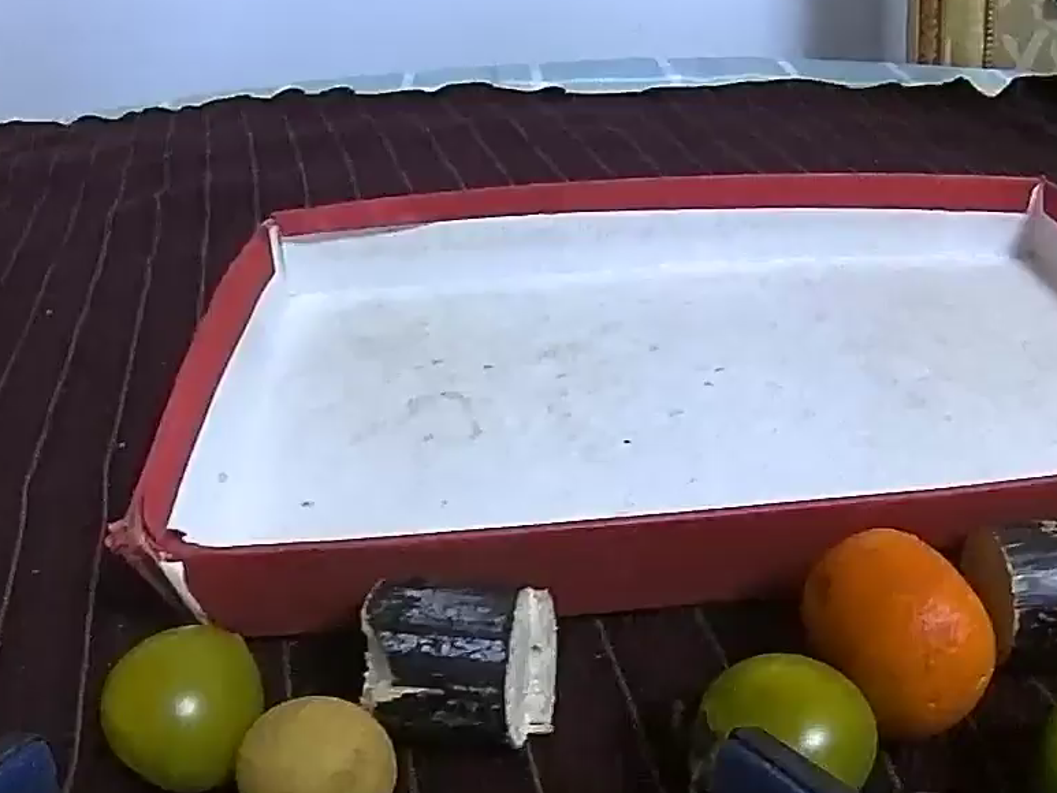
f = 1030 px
need width of the green fruit at 179,699
roughly 2.9 cm
